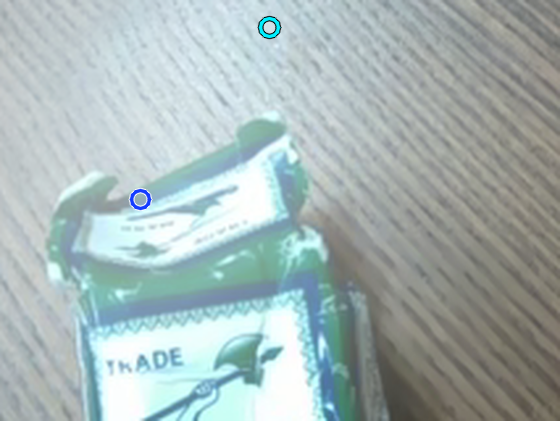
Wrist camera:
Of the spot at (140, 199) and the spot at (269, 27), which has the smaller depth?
spot at (140, 199)
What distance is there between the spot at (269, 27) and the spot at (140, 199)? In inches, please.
1.5
